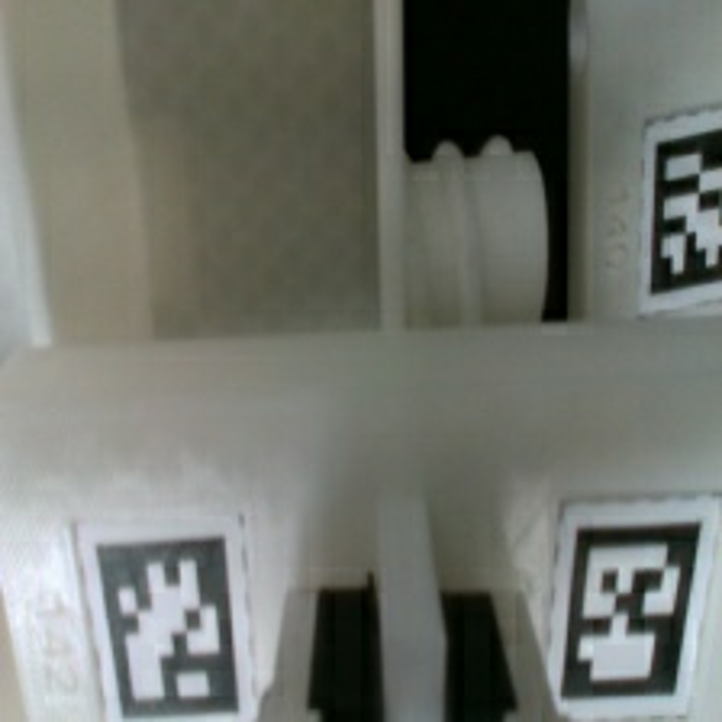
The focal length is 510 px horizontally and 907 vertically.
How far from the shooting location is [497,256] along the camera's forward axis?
0.089 meters

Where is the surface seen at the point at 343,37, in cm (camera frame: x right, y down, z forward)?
(-0.5, -4.1, 11.6)

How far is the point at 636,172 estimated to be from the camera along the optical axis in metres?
0.113

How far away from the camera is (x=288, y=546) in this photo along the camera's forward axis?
0.245 ft

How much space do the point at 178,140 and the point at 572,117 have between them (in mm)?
91

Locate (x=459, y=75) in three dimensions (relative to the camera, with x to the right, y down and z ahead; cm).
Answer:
(2.2, -3.7, 11.9)

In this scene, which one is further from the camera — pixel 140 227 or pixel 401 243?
pixel 140 227

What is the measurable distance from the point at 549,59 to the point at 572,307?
0.113ft

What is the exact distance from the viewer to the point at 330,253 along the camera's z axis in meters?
0.126

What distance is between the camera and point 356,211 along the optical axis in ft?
0.406

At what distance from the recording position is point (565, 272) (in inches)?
5.01

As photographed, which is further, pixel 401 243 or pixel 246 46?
pixel 246 46

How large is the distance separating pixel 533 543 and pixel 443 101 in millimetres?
67

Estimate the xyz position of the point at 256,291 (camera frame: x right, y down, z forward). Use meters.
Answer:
(-0.028, -0.009, 0.128)

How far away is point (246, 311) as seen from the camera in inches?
5.07

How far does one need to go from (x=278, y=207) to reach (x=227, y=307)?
0.020 m

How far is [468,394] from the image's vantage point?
0.234ft

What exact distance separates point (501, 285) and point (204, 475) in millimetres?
52

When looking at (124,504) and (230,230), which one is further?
(230,230)

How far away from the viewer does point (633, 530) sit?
74mm

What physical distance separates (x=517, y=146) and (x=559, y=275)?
0.022 metres
